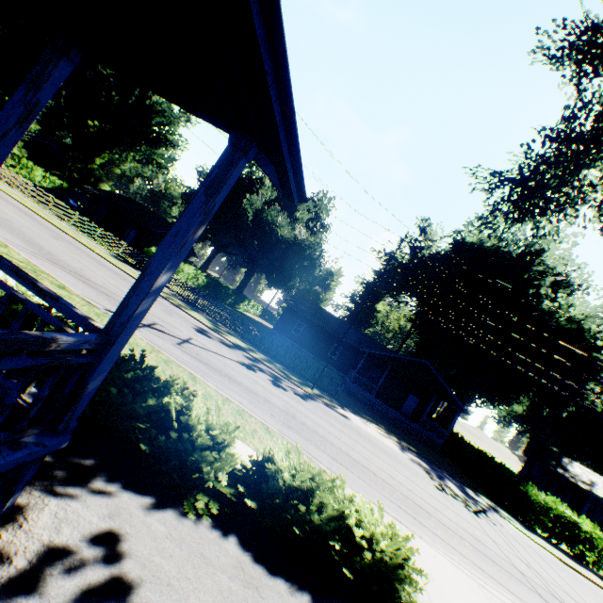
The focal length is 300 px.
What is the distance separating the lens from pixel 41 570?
2752mm

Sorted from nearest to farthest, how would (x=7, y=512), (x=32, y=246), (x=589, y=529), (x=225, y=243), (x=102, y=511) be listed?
(x=7, y=512) → (x=102, y=511) → (x=32, y=246) → (x=589, y=529) → (x=225, y=243)

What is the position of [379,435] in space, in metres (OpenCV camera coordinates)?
(4.68, 8.08, 18.14)

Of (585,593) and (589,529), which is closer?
(585,593)

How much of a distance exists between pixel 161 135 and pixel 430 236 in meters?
55.6

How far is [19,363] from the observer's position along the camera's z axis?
2.13m

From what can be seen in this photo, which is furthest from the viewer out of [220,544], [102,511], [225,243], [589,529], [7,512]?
[225,243]

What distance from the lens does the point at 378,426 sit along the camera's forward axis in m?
21.6

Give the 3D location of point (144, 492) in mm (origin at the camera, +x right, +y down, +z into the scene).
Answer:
(-2203, 2680, 4234)

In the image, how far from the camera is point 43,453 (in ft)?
8.70

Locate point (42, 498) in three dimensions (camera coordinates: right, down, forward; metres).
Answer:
(-2.87, 2.19, 3.34)

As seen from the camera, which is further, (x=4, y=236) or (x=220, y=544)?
(x=4, y=236)

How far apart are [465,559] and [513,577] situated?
2605 millimetres

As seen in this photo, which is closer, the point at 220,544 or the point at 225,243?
the point at 220,544

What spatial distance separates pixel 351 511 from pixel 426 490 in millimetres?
10275

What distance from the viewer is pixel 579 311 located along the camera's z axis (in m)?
33.6

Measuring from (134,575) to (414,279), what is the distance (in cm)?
5415

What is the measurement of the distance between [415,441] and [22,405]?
91.8 ft

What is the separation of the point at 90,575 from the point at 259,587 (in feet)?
6.77

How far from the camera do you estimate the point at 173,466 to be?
15.4 ft

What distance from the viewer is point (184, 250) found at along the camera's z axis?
3062mm

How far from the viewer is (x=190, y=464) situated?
4.65m

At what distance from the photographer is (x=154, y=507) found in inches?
161
